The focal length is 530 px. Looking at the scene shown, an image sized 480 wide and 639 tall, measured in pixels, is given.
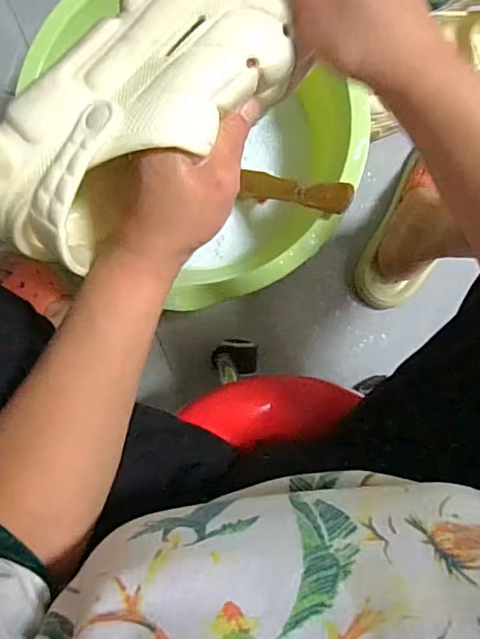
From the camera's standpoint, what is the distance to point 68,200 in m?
0.267

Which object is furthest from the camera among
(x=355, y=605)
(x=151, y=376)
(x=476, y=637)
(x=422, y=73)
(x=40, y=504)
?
(x=151, y=376)

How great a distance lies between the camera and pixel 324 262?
709mm

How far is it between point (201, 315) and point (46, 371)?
432 millimetres

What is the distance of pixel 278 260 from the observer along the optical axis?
1.838 feet

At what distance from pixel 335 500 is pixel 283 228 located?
0.455m

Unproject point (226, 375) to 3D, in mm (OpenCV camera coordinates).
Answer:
(-18, 64, 620)

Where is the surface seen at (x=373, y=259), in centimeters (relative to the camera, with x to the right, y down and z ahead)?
(17.3, -8.0, 69.9)

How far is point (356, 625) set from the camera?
21.8cm

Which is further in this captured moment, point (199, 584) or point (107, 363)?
point (107, 363)

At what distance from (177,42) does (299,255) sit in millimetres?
314

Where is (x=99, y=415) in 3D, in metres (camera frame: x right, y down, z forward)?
(-0.082, 0.055, 0.303)

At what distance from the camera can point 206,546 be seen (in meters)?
0.259

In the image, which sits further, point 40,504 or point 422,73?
point 40,504

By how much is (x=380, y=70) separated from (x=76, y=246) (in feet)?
0.697

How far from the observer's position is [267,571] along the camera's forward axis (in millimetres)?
244

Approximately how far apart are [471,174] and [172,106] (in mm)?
155

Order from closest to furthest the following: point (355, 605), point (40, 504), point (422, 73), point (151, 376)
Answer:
point (355, 605) < point (422, 73) < point (40, 504) < point (151, 376)

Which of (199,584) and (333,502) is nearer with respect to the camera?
(199,584)

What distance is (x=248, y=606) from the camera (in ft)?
0.756

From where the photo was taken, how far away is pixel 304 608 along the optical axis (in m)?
0.228

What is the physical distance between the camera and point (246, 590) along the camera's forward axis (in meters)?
0.237

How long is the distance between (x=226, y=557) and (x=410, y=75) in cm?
24.9
